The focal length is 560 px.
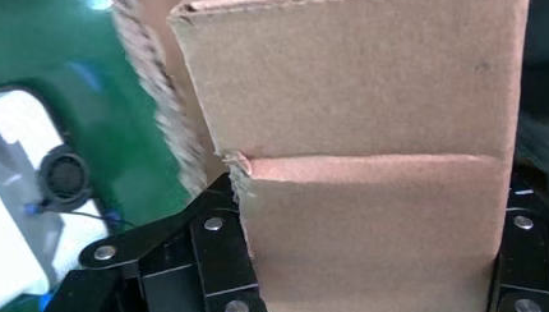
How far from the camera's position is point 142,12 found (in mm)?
286

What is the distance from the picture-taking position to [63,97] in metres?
1.747

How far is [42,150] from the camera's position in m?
1.772

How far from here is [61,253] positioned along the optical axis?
1822mm

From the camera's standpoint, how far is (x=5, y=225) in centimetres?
173.6

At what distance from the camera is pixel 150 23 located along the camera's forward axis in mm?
290

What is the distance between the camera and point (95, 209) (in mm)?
1914

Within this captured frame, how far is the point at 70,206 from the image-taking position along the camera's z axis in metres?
1.813
